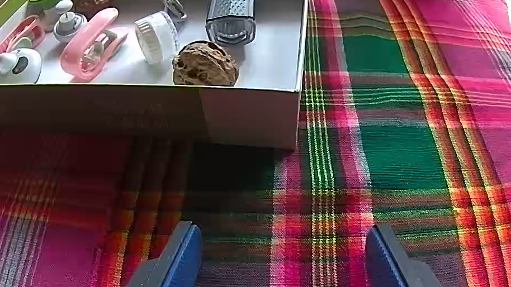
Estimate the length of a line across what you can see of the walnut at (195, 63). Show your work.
Physical span: about 3.0 cm
Endpoints: (172, 63), (236, 63)
Span in the image = 236 - 172 = 64 px
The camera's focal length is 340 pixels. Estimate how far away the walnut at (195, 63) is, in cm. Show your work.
Depth = focal length * physical span / span in the image = 340 * 3.0 / 64 = 15.9 cm
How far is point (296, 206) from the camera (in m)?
0.133
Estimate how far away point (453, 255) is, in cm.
11.8
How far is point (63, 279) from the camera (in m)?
0.110
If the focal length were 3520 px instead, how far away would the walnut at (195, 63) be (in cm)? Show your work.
Depth = focal length * physical span / span in the image = 3520 * 3.0 / 64 = 165.0 cm
